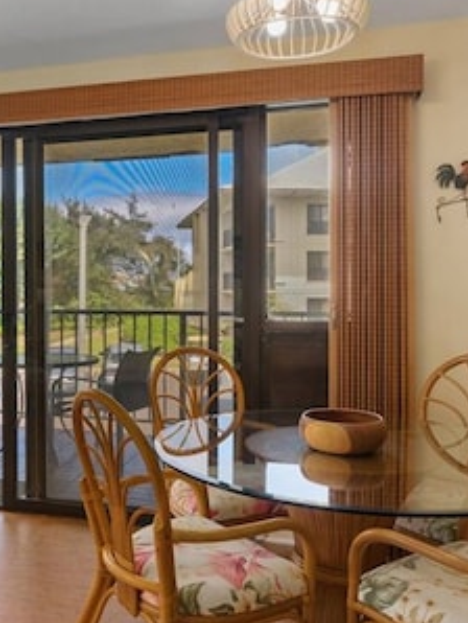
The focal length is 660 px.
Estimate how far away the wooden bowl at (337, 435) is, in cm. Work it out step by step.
Edge pixels: (299, 431), (387, 431)
True size ≈ 25.1 cm
Apparent size = 387 - 299 = 88 px
Depth = focal length × true size / apparent size = 660 × 25.1 / 88 = 188.2 cm
